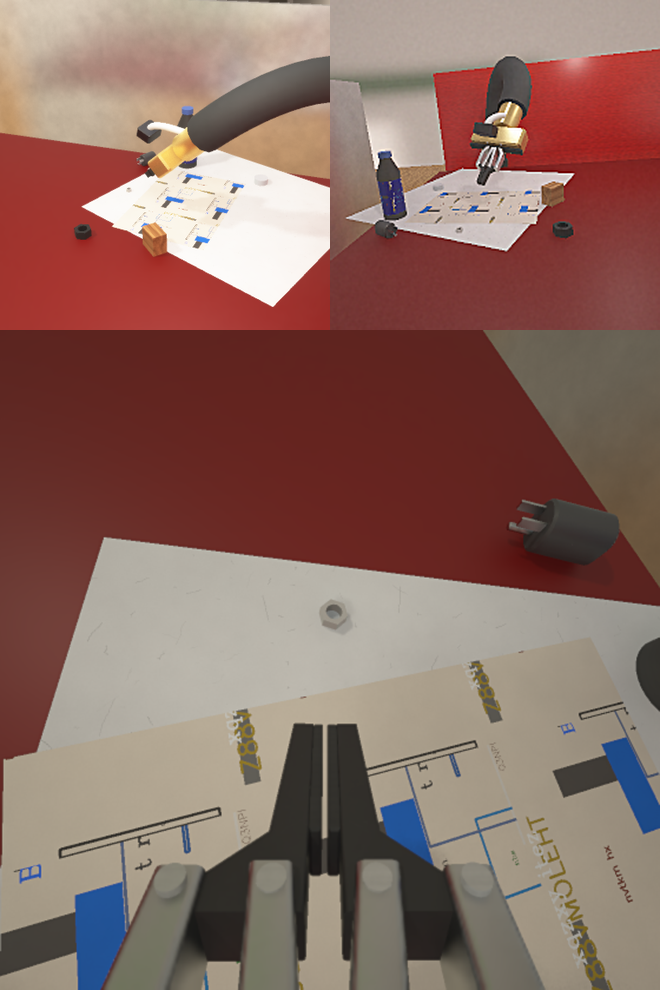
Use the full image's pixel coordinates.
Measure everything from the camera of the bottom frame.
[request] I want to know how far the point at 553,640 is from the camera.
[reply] Around 21.6 cm.
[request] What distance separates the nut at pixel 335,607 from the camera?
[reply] Around 19.9 cm.
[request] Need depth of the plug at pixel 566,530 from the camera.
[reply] Around 21.2 cm.
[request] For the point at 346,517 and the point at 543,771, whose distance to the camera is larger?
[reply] The point at 346,517.
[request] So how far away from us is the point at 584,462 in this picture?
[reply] Around 54.5 cm.
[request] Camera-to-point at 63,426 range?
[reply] Around 21.9 cm.
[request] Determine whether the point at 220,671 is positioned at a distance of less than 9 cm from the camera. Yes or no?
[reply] No.
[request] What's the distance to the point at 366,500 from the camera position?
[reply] Around 23.3 cm.
